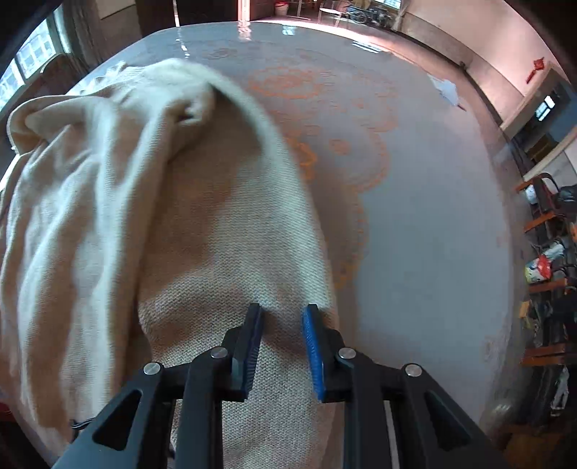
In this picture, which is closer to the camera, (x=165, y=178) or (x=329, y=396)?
(x=329, y=396)

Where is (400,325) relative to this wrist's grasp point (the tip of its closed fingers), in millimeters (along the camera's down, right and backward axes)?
(13, 77, -1)

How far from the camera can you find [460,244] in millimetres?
157

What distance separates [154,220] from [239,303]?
0.234ft

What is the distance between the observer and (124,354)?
9.1cm

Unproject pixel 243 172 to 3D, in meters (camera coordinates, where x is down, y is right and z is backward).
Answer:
(-0.049, -0.026, -0.131)

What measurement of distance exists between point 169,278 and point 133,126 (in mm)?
128

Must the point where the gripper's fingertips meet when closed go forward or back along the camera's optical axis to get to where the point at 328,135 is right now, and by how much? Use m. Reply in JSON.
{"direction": "forward", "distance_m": 0.046}

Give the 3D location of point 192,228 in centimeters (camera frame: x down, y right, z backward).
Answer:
(-1.3, -5.2, -11.8)

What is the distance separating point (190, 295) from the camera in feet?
0.336

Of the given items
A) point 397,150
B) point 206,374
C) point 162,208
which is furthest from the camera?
point 397,150

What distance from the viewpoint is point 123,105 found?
5.20 inches

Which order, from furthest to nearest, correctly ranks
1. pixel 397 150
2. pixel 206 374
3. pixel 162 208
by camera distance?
pixel 397 150, pixel 162 208, pixel 206 374

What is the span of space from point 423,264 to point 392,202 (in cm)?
5.4

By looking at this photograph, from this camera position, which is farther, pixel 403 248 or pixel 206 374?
pixel 403 248

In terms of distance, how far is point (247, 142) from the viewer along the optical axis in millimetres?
138

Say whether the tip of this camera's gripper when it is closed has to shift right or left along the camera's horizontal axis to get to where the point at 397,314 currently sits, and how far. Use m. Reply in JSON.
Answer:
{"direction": "right", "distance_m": 0.075}

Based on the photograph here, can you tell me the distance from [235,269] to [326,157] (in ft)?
0.381

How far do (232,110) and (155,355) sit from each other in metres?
0.173

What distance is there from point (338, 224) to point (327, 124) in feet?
0.346

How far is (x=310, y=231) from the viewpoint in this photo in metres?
0.111

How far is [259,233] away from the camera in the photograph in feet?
0.390

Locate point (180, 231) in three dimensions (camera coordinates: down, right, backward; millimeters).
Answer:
(-12, -59, -117)

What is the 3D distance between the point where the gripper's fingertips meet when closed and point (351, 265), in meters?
0.052

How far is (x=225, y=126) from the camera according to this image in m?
0.142

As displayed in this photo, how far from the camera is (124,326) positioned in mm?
94

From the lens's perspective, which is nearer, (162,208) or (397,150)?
(162,208)
